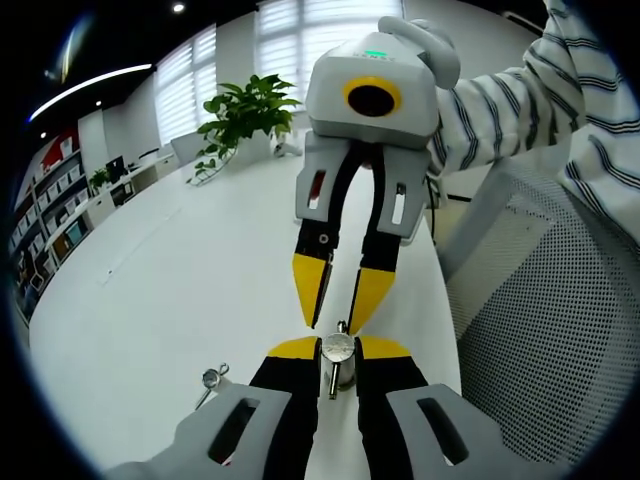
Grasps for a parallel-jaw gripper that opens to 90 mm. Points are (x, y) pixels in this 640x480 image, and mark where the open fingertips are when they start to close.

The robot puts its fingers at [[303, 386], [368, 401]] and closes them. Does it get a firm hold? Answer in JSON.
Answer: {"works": true}

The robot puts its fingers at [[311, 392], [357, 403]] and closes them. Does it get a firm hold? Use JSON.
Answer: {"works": true}

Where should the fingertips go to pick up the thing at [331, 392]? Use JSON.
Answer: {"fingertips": [[316, 391], [354, 397]]}

